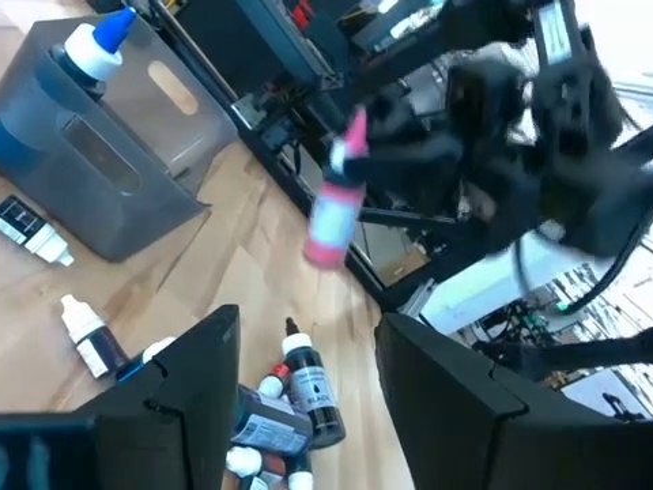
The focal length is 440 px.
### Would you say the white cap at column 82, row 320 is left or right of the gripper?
Left

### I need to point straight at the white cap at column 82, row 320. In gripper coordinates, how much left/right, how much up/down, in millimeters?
Left: 95 mm, down: 42 mm

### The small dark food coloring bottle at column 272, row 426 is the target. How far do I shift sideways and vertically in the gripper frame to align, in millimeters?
Left: 10 mm, down: 117 mm

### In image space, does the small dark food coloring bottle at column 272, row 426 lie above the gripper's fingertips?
No

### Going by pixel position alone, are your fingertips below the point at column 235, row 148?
Yes

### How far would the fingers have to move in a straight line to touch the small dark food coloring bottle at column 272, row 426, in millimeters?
151 mm

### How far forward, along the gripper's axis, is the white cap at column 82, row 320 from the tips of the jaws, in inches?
3.0 in

